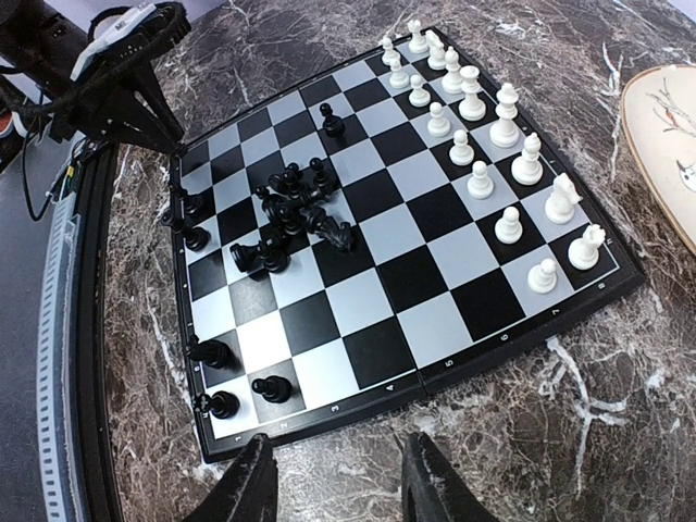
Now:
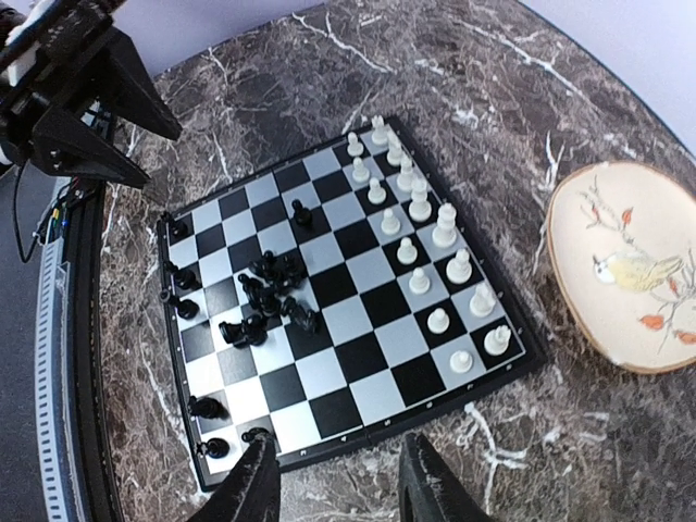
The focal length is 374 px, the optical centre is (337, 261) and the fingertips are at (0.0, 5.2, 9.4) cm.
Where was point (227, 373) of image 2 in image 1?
[241, 310]
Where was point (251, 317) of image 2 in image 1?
[270, 238]
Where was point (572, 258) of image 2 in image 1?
[655, 160]
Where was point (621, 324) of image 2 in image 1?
out of view
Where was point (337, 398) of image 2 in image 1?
[381, 333]
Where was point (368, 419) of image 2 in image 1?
[422, 360]
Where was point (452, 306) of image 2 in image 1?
[524, 211]
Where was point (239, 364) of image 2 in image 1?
[255, 298]
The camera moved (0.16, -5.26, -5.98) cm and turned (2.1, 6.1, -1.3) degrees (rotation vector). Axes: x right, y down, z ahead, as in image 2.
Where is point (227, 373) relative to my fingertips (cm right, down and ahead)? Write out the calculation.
Same point in image 1: (241, 310)
Lens distortion: too large to triangulate
Estimated depth ≈ 28.3 cm
Right of the camera ≈ -8.9 cm
Down from the camera ≈ 9.0 cm
Offset = (right, down, depth) - fingertips = (-8.9, 9.0, 28.3) - (0.0, 5.2, 9.4) = (-8.9, 3.8, 18.9) cm
Would closing now pinch that exact spot? no
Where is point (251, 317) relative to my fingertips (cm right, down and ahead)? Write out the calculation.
Same point in image 1: (270, 238)
Lens distortion: small
With the camera's turn undone = (270, 238) rotated by (-2.1, -6.1, 1.3) degrees = (228, 249)
Disparity in y = 249 - 317 = -68 px
Pixels from centre = 249 - 261 = -12 px
Depth = (focal length * move down - pixels from centre * move ahead) / disparity = (374 * (-5.26) - (-12) * (-5.98)) / (-68) = (-1967.24 - 71.76) / (-68) = -2039 / (-68) = 30.0 cm
Right of the camera ≈ -7.2 cm
Down from the camera ≈ 4.6 cm
Offset = (right, down, depth) - fingertips = (-7.2, 4.6, 30.0) - (0.0, 5.2, 9.4) = (-7.2, -0.6, 20.6) cm
Would closing now pinch that exact spot? no
